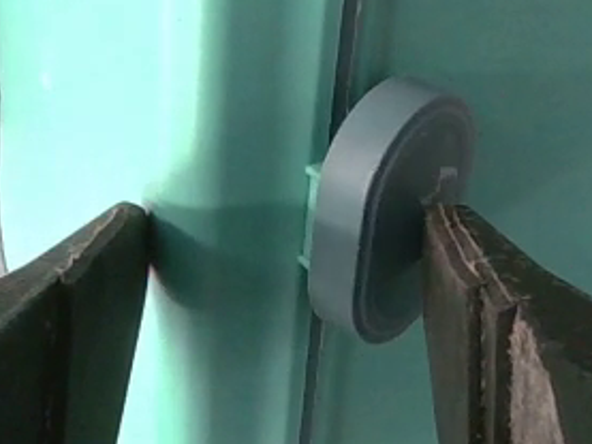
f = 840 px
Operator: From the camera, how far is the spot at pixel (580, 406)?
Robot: Roughly 6 centimeters.
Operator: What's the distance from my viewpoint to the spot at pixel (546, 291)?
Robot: I'd say 10 centimeters.
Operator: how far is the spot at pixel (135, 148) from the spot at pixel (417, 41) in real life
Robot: approx 5 centimeters
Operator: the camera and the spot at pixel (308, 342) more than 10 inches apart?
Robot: No
